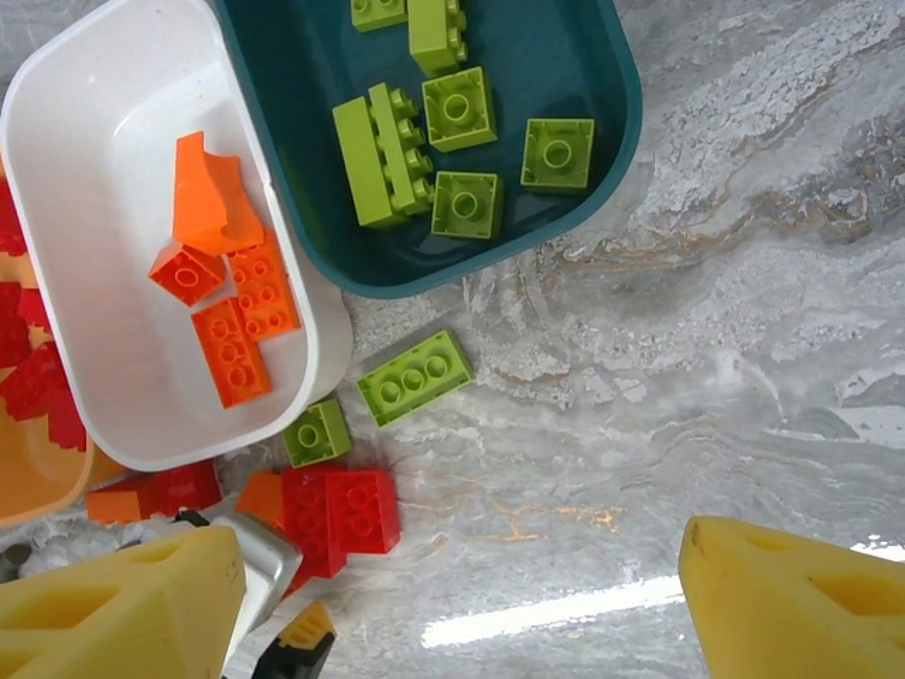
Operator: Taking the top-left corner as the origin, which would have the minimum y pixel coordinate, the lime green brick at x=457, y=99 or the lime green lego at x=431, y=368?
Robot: the lime green brick
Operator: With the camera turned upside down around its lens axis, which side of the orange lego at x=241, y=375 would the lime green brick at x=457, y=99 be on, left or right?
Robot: left
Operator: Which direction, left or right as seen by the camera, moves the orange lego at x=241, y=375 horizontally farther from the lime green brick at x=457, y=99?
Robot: left
